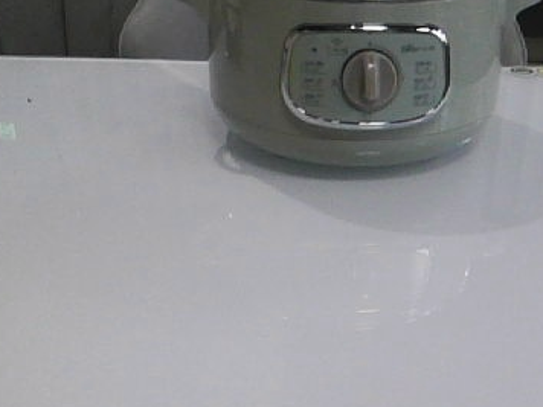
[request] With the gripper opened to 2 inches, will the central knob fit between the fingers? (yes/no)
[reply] yes
